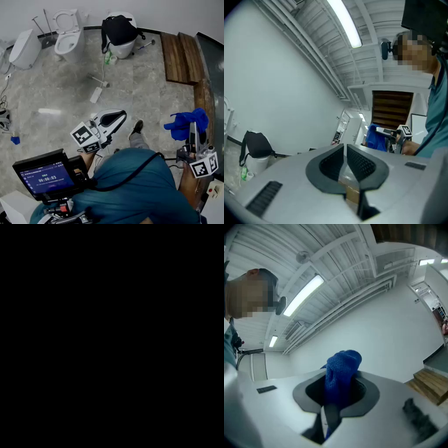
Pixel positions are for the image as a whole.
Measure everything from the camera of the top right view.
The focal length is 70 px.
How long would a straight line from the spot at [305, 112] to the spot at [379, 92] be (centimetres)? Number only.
236
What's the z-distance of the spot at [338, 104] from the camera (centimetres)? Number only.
283
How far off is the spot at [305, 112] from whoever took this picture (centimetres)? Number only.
177
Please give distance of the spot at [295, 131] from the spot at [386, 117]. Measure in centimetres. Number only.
306
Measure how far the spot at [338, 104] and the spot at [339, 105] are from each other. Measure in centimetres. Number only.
9
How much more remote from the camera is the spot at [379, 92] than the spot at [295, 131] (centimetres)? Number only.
32
